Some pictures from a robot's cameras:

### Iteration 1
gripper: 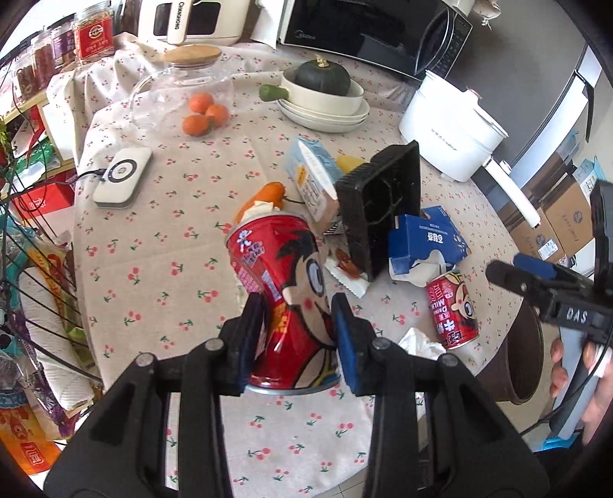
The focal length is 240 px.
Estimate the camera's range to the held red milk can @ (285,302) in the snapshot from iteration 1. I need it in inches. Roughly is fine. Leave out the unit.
4


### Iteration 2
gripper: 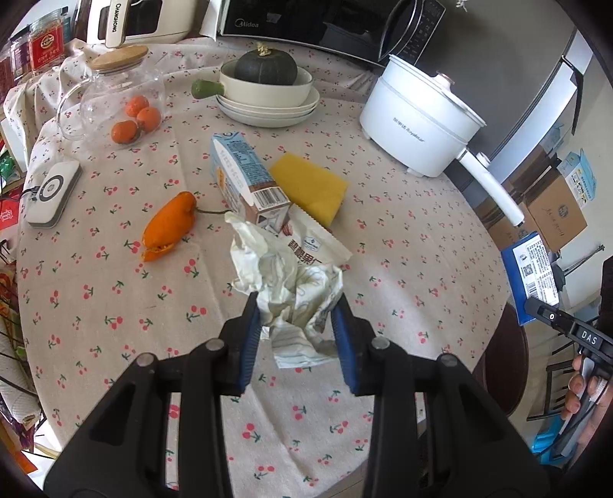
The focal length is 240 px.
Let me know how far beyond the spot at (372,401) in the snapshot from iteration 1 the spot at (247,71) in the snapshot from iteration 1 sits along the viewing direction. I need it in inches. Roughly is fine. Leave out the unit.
8


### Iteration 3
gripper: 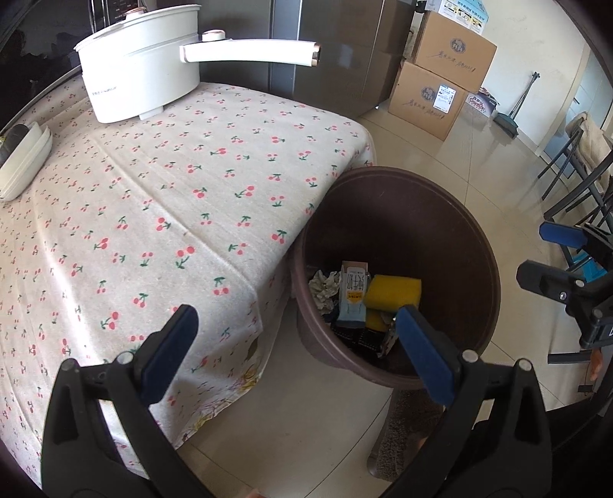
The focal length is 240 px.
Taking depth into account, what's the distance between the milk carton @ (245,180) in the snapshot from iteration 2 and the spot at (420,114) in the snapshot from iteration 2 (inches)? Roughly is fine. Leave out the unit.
12

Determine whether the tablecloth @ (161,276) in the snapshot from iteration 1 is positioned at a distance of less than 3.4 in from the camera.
no

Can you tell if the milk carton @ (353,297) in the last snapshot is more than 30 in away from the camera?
no

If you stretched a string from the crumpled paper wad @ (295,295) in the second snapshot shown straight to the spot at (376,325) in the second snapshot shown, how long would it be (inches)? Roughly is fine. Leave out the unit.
6

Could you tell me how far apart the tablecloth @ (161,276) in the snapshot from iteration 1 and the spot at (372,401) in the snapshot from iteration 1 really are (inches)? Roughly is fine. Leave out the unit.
9

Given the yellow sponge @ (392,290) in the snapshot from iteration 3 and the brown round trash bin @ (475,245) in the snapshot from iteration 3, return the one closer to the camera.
brown round trash bin

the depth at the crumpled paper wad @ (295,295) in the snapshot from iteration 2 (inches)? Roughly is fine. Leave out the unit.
4

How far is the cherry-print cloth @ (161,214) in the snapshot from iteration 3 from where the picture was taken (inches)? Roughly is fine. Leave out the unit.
7

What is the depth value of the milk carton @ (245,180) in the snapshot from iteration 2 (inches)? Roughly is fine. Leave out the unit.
8

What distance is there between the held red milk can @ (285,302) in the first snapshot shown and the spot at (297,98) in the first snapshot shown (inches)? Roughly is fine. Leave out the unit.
14

